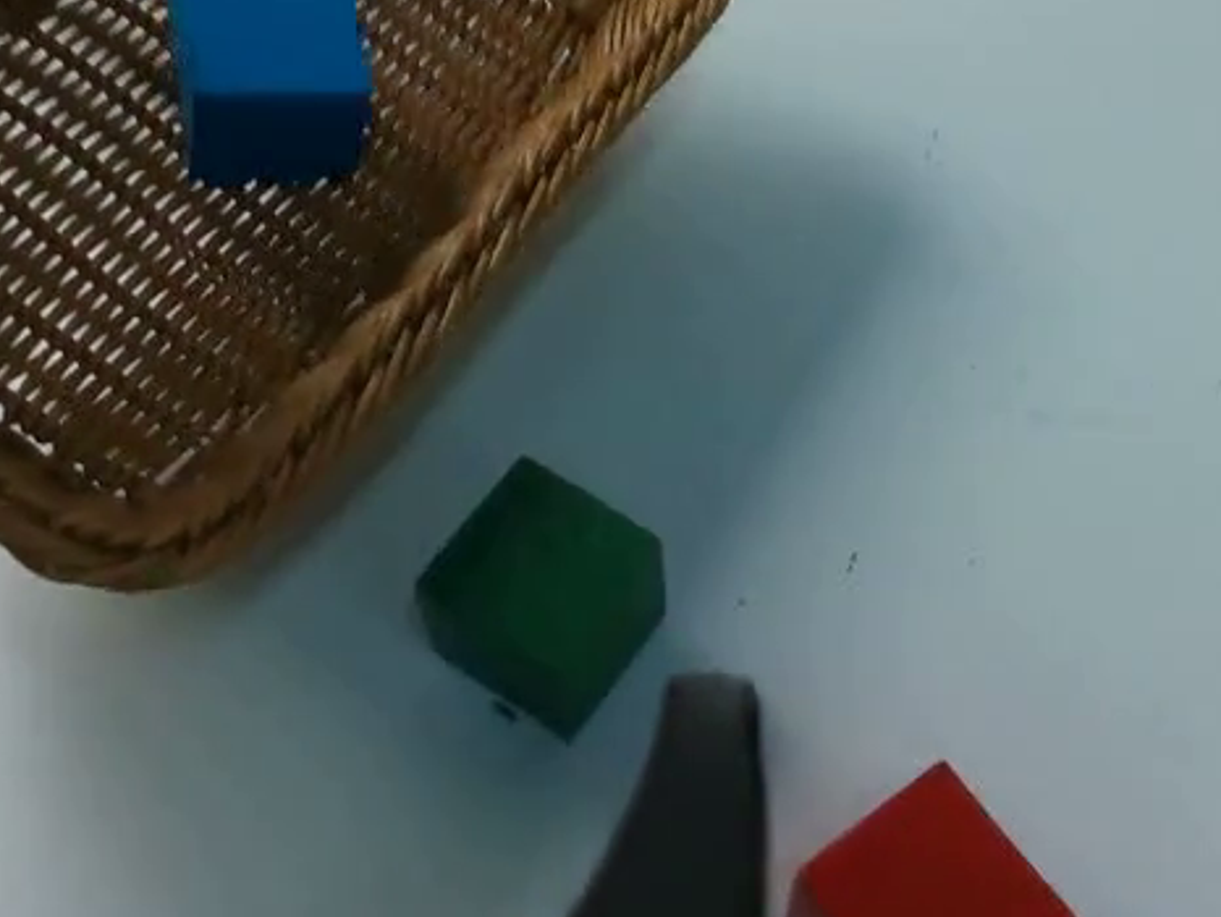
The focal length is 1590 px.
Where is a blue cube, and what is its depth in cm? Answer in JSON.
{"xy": [268, 53], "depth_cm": 46.5}
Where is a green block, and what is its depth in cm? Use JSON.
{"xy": [541, 598], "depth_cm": 42.5}
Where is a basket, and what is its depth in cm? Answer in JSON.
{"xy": [116, 355], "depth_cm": 46.6}
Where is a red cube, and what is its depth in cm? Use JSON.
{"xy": [926, 873], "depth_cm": 38.5}
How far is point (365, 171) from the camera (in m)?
0.514
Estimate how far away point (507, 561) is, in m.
0.431
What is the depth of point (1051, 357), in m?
0.525
